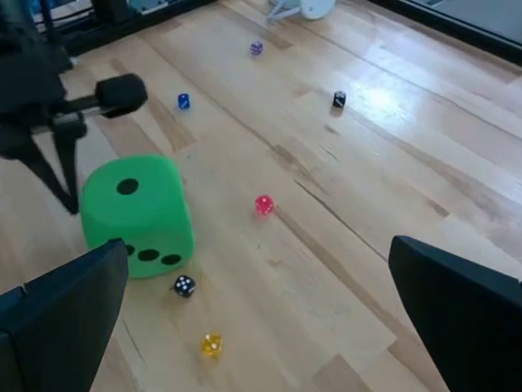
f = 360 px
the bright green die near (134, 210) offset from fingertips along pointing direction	15.3 centimetres
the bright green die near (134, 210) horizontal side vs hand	left
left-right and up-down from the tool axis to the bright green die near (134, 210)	left by 8.6 centimetres, down by 4.9 centimetres
